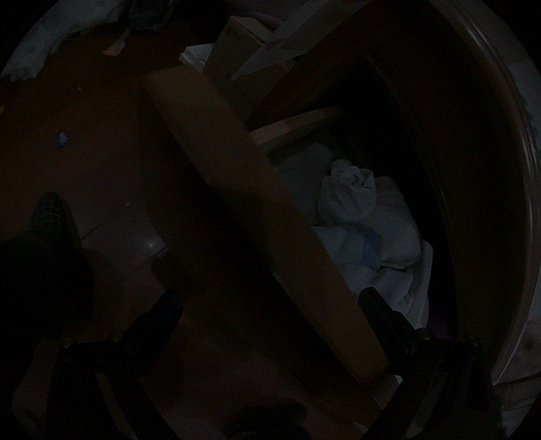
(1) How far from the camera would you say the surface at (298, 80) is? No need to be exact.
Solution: 0.14 metres
